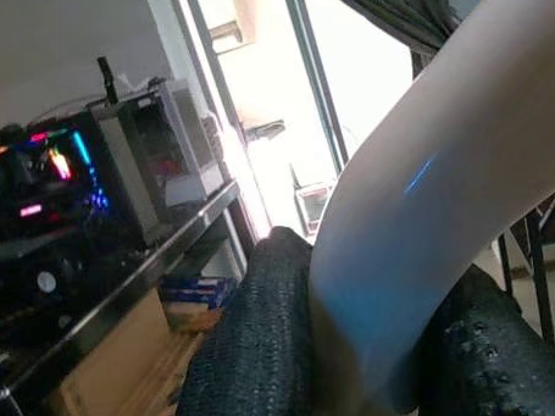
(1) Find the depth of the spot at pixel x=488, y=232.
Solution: I'd say 0.063 m.
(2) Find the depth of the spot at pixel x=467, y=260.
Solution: I'd say 0.064 m.
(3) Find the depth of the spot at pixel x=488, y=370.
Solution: I'd say 0.056 m.
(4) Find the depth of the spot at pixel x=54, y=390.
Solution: I'd say 0.969 m.
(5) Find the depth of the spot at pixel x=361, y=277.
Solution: I'd say 0.065 m.
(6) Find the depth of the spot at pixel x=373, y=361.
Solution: I'd say 0.069 m.
